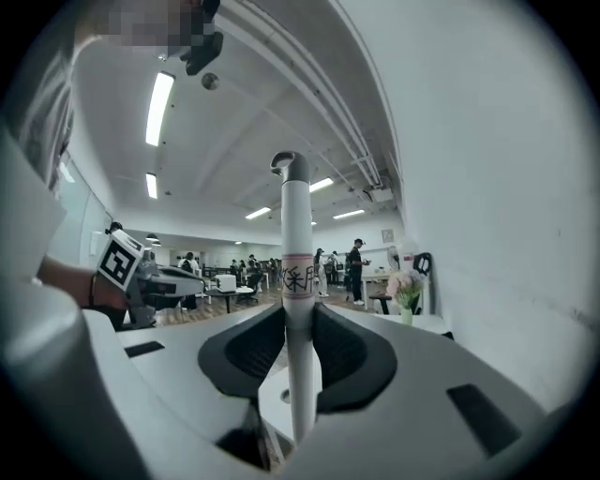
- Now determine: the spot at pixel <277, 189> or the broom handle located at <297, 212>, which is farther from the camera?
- the spot at pixel <277, 189>
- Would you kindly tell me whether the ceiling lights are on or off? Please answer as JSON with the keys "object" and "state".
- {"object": "ceiling lights", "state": "on"}
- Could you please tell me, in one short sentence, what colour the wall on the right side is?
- The wall on the right is white.
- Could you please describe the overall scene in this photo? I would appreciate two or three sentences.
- A gripper with dark jaws is holding a pale pole with a grey hooked end cap and a label with handwritten characters. Behind it is a large indoor room with ceiling lights, tables and several people in the background. Part of a person and a black-and-white square marker are visible on the left, and a bunch of flowers is on the right.
